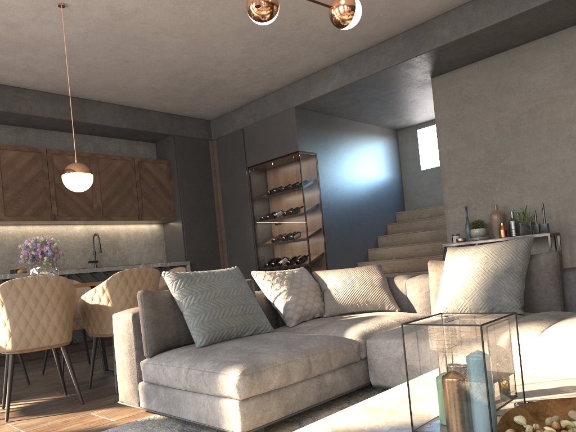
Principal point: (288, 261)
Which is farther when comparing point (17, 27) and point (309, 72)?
point (309, 72)

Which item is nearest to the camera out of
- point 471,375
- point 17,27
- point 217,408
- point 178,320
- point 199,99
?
point 471,375

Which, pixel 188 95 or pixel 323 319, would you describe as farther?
pixel 188 95

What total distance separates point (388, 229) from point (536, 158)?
9.15 ft

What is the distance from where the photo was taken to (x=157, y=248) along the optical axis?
725 centimetres

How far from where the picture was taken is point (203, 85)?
6.10 meters

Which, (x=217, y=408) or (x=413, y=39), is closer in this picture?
(x=217, y=408)

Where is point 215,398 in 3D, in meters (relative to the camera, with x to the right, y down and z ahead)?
(-0.32, 0.60, 2.16)

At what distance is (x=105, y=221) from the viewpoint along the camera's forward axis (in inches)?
252

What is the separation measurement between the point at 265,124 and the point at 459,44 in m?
2.71

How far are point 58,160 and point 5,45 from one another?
158 centimetres

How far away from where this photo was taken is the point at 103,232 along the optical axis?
22.0ft

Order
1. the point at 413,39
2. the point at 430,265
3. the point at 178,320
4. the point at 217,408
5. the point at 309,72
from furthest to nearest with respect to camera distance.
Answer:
the point at 309,72 → the point at 413,39 → the point at 430,265 → the point at 178,320 → the point at 217,408

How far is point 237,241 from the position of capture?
23.7 ft

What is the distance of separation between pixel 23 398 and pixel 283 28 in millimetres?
3945

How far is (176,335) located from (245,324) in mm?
375

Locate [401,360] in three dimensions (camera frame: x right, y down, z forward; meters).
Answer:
(0.56, 0.49, 2.45)

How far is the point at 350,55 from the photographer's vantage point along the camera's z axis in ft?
18.5

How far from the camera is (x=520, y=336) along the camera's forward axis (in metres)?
2.13

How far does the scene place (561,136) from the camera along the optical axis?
486 cm

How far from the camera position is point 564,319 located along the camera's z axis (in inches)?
89.8

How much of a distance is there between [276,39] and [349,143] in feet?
7.62

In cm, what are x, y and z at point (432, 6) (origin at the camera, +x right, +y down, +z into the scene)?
(136, -241, 469)
